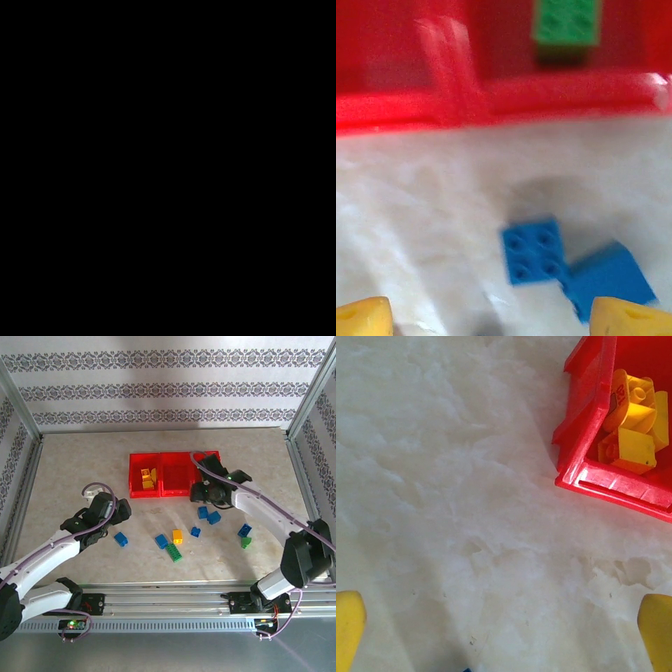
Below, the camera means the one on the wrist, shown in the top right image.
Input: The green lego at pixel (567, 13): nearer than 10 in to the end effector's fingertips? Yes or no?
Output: yes
